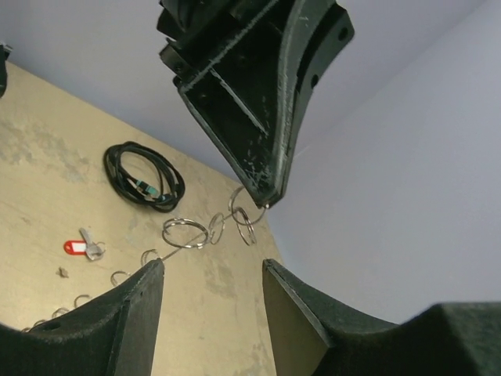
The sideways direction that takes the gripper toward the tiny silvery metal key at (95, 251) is left.
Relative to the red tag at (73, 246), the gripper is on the right.
